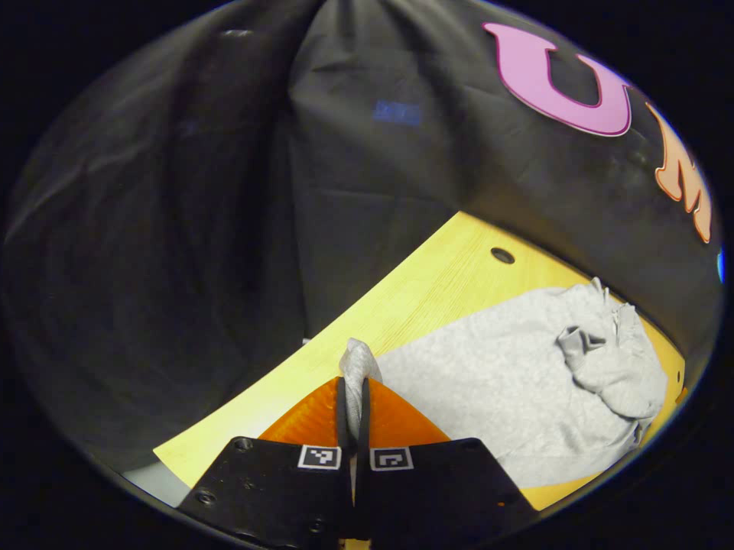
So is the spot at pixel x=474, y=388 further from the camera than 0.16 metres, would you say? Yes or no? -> yes
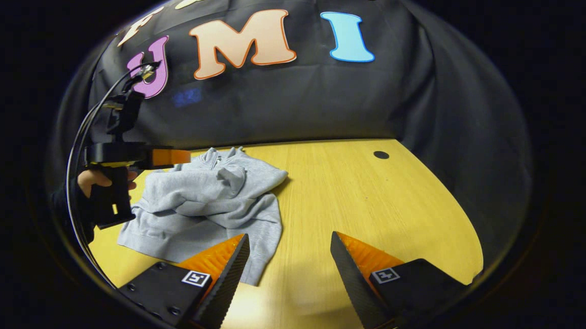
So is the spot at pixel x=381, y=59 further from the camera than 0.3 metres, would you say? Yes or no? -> yes
